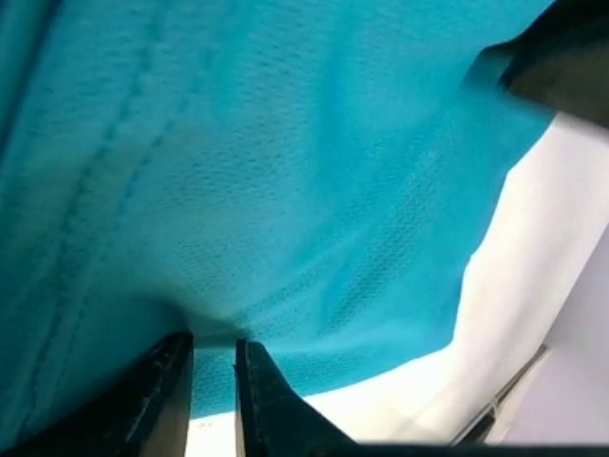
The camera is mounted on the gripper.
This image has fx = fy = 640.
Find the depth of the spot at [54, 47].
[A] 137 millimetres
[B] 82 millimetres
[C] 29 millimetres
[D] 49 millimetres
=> B
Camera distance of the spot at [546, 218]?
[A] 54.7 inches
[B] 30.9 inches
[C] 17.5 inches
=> C
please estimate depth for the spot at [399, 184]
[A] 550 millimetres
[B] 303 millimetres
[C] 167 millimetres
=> C
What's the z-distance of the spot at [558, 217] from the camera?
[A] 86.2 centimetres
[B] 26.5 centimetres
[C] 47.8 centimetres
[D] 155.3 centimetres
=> C
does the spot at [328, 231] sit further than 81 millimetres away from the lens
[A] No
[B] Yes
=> B
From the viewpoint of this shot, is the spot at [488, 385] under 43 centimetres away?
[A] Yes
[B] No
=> B
